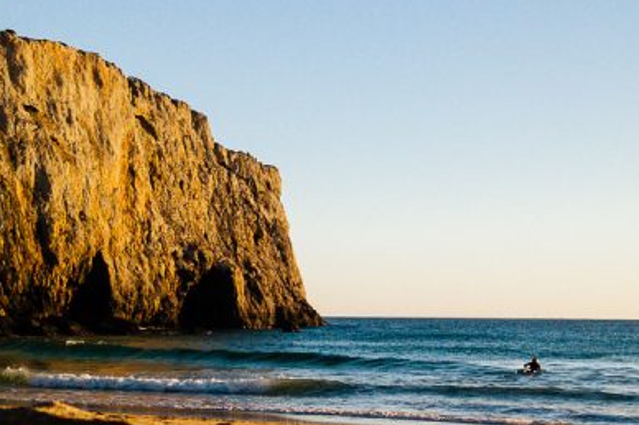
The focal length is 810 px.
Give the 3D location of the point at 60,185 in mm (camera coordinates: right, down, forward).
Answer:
(-14461, -1359, 49509)

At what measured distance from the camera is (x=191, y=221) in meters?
63.4

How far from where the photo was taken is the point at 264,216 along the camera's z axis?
2925 inches

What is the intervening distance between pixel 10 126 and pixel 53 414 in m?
41.8

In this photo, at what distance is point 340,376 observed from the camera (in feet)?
105

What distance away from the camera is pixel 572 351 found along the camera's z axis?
168ft

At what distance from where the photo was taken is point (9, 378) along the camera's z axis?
25147 mm

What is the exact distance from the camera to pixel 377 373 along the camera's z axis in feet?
108

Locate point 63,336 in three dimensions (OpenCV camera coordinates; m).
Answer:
(-14.21, 7.18, 48.27)

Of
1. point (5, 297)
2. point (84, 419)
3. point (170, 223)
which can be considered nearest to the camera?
point (84, 419)

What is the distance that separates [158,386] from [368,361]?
48.7 feet

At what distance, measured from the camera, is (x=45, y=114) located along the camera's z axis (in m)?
50.9

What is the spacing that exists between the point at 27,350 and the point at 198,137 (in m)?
31.5

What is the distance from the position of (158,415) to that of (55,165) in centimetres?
3557

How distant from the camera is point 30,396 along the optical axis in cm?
2075

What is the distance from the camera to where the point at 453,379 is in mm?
29910

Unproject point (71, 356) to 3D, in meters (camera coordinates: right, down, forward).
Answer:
(-10.12, 6.09, 35.36)

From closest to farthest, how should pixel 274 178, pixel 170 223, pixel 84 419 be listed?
pixel 84 419, pixel 170 223, pixel 274 178

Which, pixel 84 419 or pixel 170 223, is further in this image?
pixel 170 223

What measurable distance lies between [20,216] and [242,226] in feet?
83.2

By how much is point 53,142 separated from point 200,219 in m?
16.2

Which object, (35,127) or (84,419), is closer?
(84,419)
